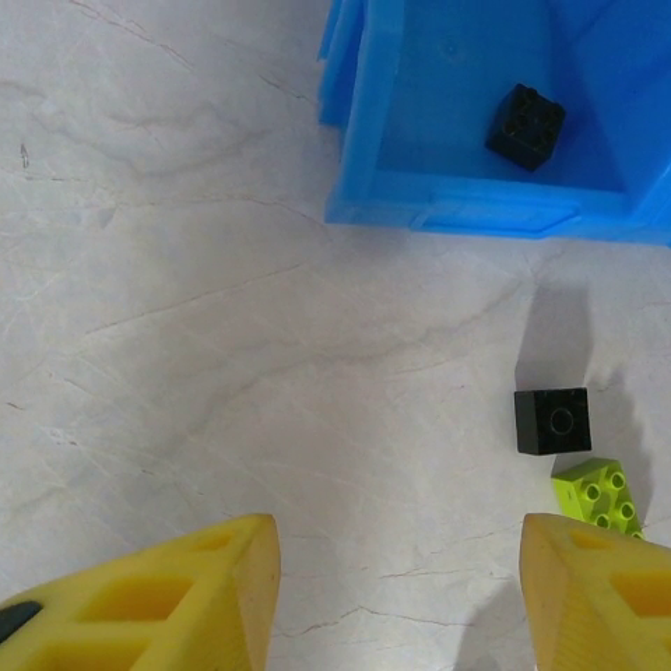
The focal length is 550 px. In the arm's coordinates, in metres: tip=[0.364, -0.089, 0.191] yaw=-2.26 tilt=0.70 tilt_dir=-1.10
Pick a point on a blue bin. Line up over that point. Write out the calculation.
Blue bin: at (656, 80)
Spot straight below the gripper: (280, 477)
Offset right in the image ≈ 0.152 m
Offset up in the image ≈ 0.176 m
Image right, in the arm's axes = (cos(yaw), sin(yaw)) = (cos(-2.26), sin(-2.26)) = (-0.636, -0.772)
Image up, in the arm's axes = (-sin(yaw), cos(yaw)) = (0.772, -0.636)
Move = offset right × image right + offset up × image up = 0.152 × (-0.636, -0.772) + 0.176 × (0.772, -0.636) = (0.039, -0.229) m
New position = tip + move = (0.364, -0.089) + (0.039, -0.229) = (0.403, -0.318) m
Distance to move = √(0.039² + (-0.229)²) = 0.232 m
Lined up to begin with (within 0.02 m)? 0.232 ≥ 0.02, so no
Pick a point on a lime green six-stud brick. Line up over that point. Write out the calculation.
Lime green six-stud brick: at (590, 489)
Spot straight below the gripper: (280, 477)
Offset right in the image ≈ 0.152 m
Offset up in the image ≈ -0.010 m
Image right, in the arm's axes = (cos(yaw), sin(yaw)) = (cos(-2.26), sin(-2.26)) = (-0.636, -0.772)
Image up, in the arm's axes = (-sin(yaw), cos(yaw)) = (0.772, -0.636)
Move = offset right × image right + offset up × image up = 0.152 × (-0.636, -0.772) + (-0.010) × (0.772, -0.636) = (-0.104, -0.111) m
New position = tip + move = (0.364, -0.089) + (-0.104, -0.111) = (0.260, -0.200) m
Distance to move = √((-0.104)² + (-0.111)²) = 0.152 m
Lined up to begin with (within 0.02 m)? 0.152 ≥ 0.02, so no
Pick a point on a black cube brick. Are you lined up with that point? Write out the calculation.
Black cube brick: at (529, 122)
Spot straight below the gripper: (280, 477)
Offset right in the image ≈ 0.120 m
Offset up in the image ≈ 0.181 m
Image right, in the arm's axes = (cos(yaw), sin(yaw)) = (cos(-2.26), sin(-2.26)) = (-0.636, -0.772)
Image up, in the arm's axes = (-sin(yaw), cos(yaw)) = (0.772, -0.636)
Move = offset right × image right + offset up × image up = 0.120 × (-0.636, -0.772) + 0.181 × (0.772, -0.636) = (0.063, -0.208) m
New position = tip + move = (0.364, -0.089) + (0.063, -0.208) = (0.427, -0.297) m
Distance to move = √(0.063² + (-0.208)²) = 0.217 m
Lined up (within 0.02 m)? 0.217 ≥ 0.02, so no
